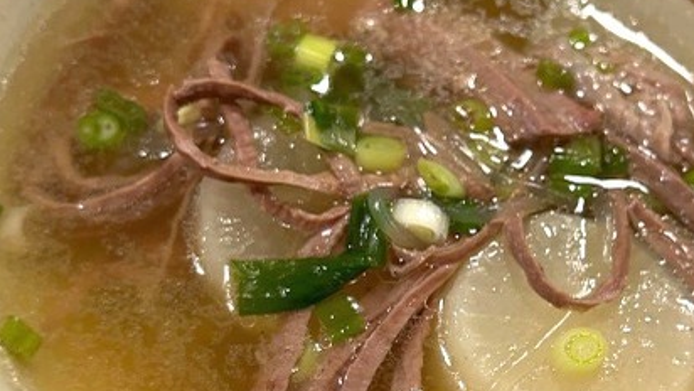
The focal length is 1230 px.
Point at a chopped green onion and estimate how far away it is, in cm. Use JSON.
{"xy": [290, 282], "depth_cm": 18.8}
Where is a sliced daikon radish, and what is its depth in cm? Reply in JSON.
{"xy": [528, 334], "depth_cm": 19.0}
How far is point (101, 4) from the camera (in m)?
0.219
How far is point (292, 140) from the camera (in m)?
0.201
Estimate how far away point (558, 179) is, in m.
0.204
